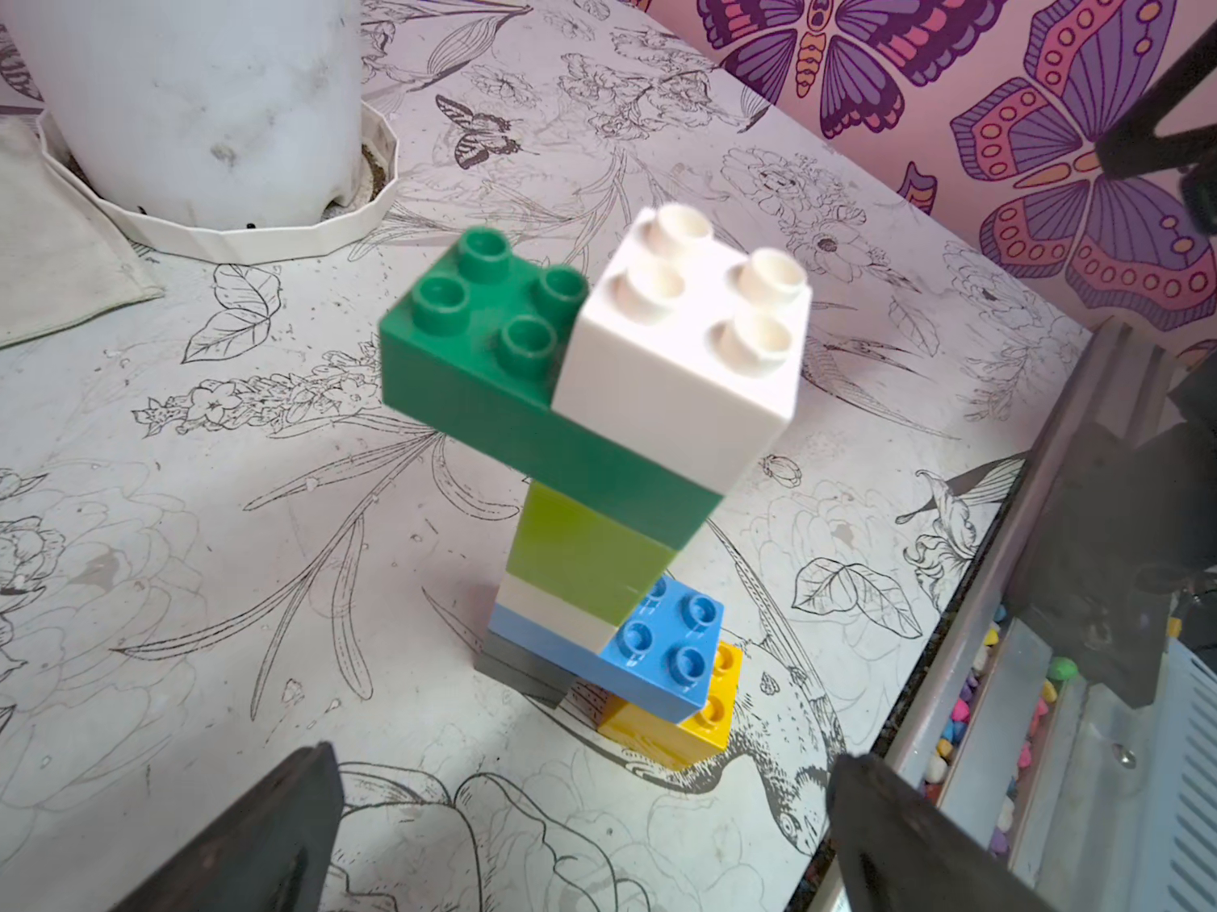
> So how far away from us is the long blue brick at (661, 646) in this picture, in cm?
15.5
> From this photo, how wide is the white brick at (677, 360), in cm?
3.2
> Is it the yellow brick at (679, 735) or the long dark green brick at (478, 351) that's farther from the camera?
yellow brick
